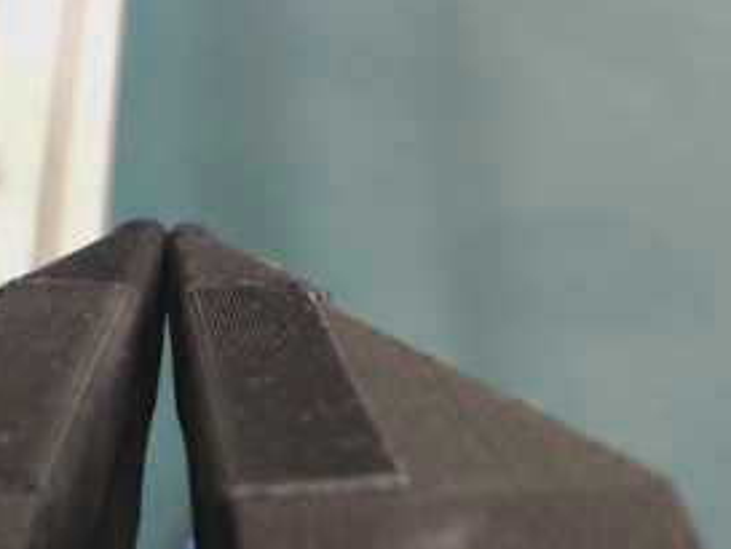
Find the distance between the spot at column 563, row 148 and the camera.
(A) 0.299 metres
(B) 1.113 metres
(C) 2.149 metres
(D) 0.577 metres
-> D
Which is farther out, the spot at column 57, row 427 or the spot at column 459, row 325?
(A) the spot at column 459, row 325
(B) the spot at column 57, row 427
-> A
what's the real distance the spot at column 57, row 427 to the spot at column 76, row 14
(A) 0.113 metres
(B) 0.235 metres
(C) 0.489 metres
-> C
